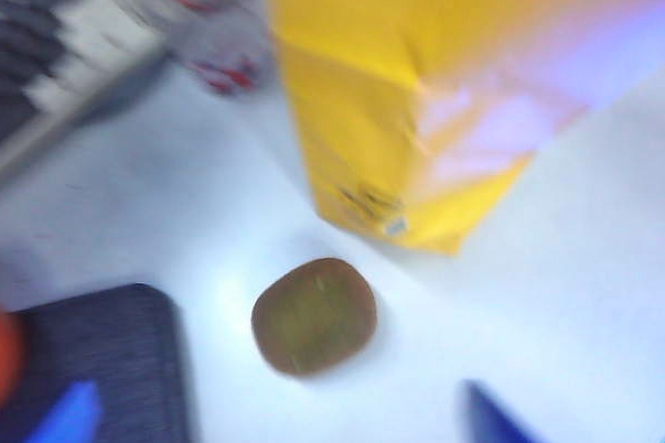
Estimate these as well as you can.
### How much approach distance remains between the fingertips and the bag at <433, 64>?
6.5 centimeters or so.

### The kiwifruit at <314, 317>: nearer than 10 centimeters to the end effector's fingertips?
no

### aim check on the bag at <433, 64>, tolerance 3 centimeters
no

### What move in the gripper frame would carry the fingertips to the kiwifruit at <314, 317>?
Move 0.4 centimeters right, 11.7 centimeters down and 14.0 centimeters forward.

